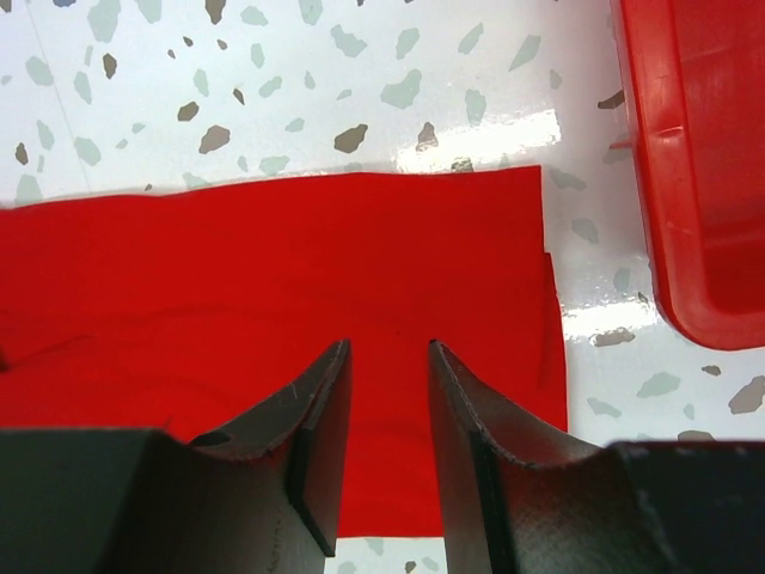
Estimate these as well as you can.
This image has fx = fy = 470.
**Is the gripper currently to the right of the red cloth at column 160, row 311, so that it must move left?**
Yes

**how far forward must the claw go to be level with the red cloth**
8.7 cm

